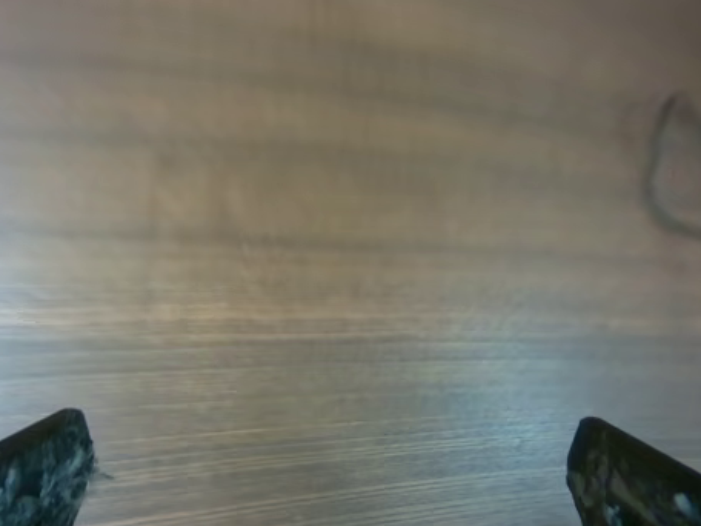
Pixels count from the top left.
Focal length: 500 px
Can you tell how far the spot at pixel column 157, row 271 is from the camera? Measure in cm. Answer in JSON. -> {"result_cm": 25.2}
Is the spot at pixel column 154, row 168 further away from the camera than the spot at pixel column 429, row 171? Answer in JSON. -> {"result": false}
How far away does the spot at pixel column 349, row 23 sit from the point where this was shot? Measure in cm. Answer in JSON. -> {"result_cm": 33.5}
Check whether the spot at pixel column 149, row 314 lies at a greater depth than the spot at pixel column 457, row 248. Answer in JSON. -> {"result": false}
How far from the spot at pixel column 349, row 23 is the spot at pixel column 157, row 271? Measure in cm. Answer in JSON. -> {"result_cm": 20.9}
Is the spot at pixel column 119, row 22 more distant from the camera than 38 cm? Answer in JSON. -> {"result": false}
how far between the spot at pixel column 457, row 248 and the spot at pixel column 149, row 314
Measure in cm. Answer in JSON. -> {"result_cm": 18.7}
